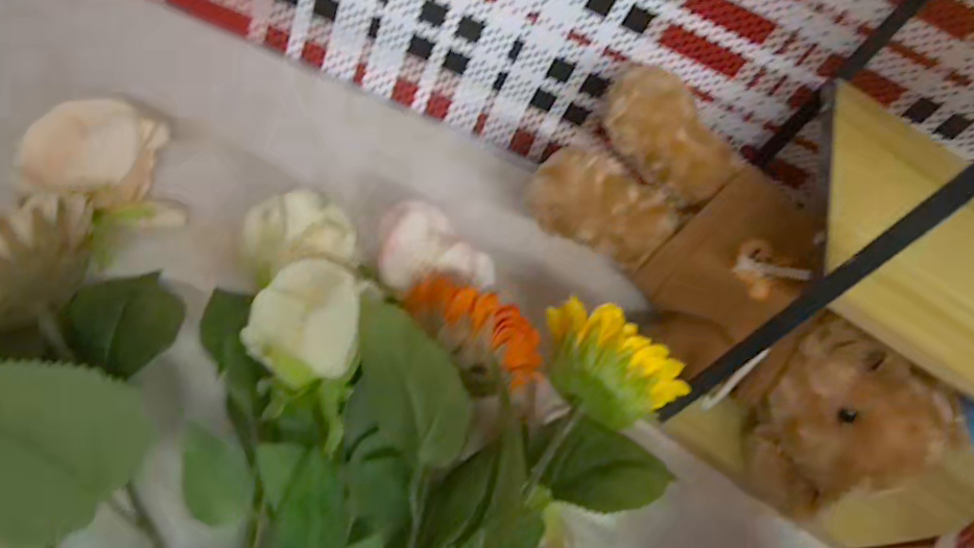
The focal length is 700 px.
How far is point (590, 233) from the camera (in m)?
0.472
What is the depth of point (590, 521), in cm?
42.1
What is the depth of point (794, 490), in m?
0.447
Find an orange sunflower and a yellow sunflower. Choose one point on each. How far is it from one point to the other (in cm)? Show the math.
Orange sunflower: at (474, 324), depth ~ 38.5 cm
Yellow sunflower: at (614, 372), depth ~ 38.7 cm
Difference across the image ~ 8.1 cm
Depth difference = 38.7 - 38.5 = 0.2 cm
Distance = sqrt(difference across the image**2 + depth difference**2) = sqrt(8.1**2 + 0.2**2) = 8.1 cm
